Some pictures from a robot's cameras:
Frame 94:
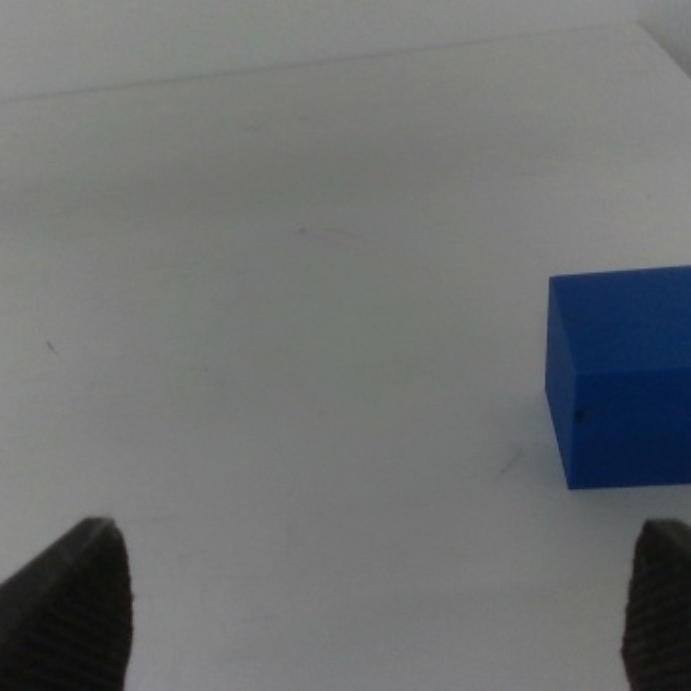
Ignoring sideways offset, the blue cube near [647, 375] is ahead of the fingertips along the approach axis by 136 mm.
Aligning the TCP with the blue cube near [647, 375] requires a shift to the right.
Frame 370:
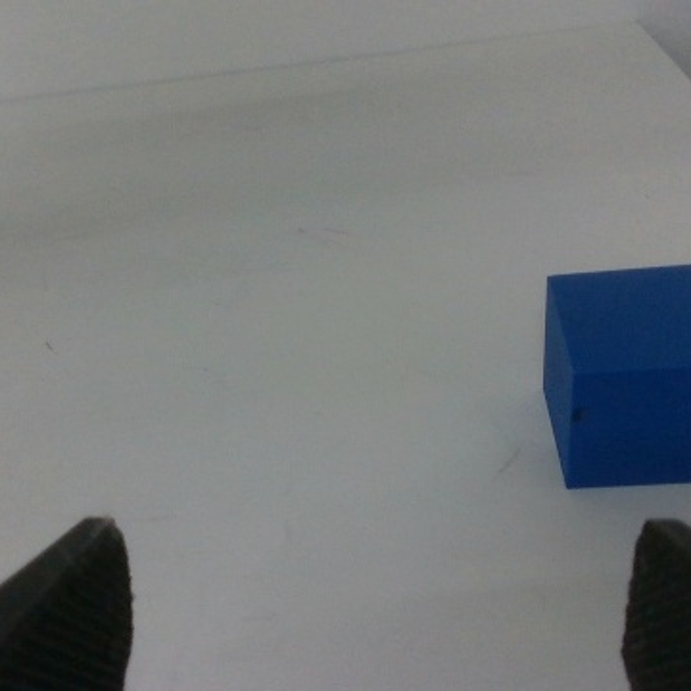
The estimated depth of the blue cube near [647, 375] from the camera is 255 mm.
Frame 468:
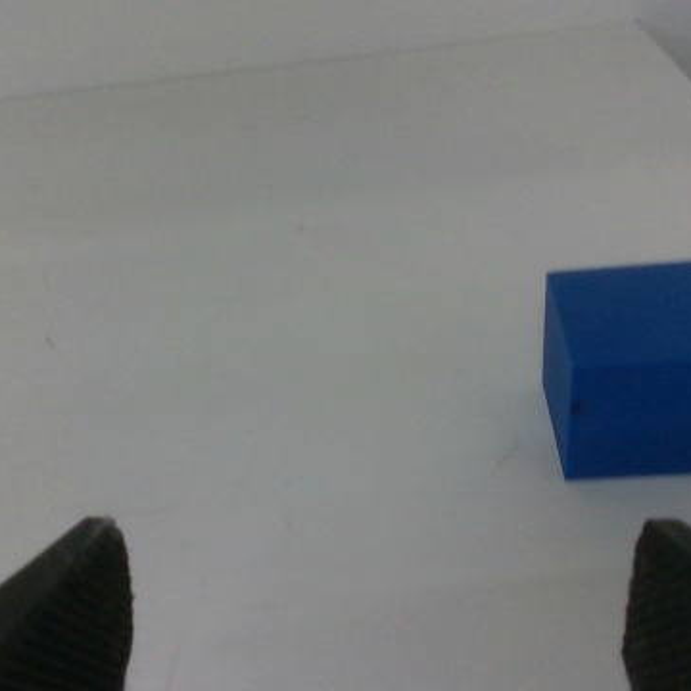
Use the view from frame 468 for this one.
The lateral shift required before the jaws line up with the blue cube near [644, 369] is 84 mm to the right.
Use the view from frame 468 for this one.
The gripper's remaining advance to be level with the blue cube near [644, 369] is 138 mm.
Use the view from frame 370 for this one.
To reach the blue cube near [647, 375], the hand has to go right.
